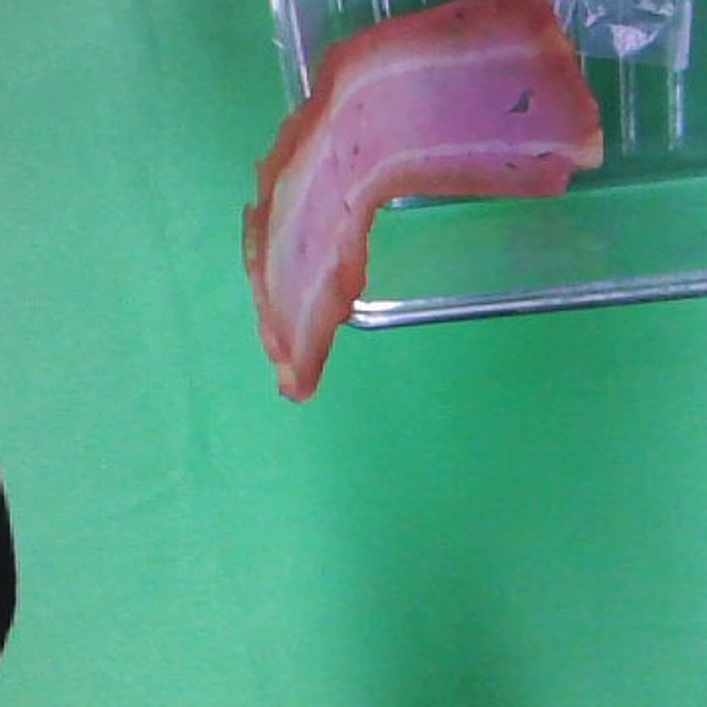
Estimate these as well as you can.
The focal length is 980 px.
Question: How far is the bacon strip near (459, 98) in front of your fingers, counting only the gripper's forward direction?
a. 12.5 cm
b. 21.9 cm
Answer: a

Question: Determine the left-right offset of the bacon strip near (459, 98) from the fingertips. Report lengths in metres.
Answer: Right 0.016 m.

